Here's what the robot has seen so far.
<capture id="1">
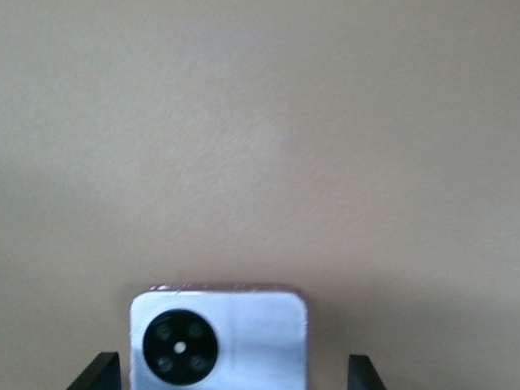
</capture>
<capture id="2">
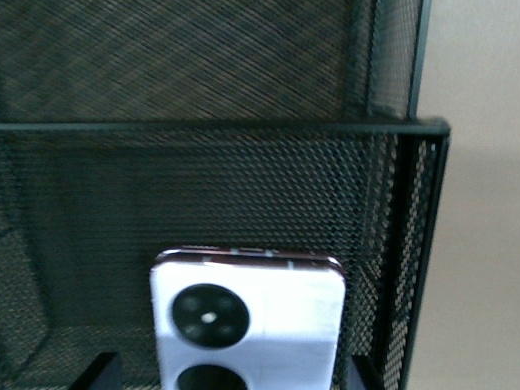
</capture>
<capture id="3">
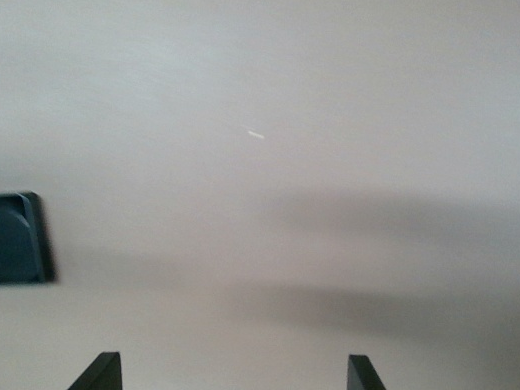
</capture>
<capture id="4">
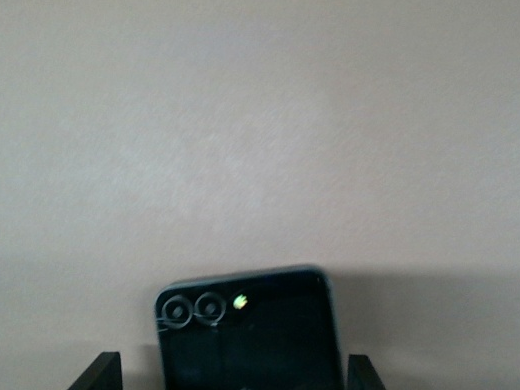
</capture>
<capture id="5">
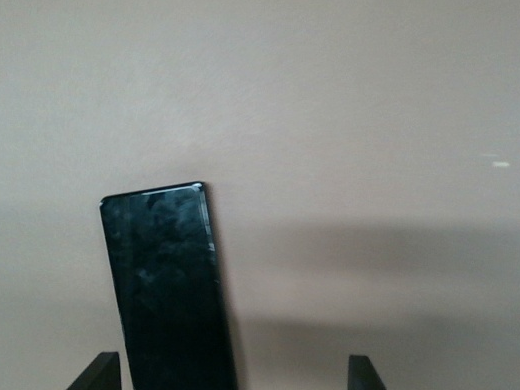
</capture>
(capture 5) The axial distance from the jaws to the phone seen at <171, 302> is 3.7 in.
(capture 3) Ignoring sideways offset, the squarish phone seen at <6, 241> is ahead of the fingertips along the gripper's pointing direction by 7.1 in.
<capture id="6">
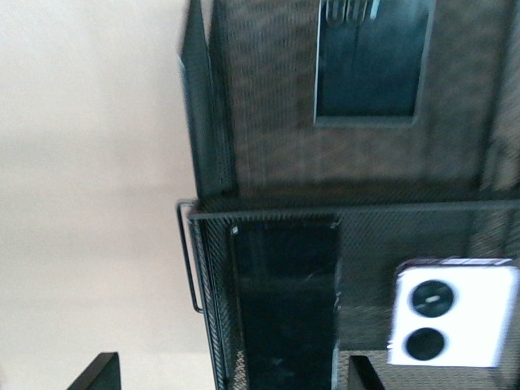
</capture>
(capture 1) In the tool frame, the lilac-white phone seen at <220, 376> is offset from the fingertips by 0.3 in to the left, 0.0 in down and 0.3 in back.
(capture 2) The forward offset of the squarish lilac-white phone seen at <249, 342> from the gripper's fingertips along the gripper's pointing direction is 0.4 in.
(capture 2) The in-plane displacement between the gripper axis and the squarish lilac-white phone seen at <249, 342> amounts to 0.2 in to the right and 0.2 in up.
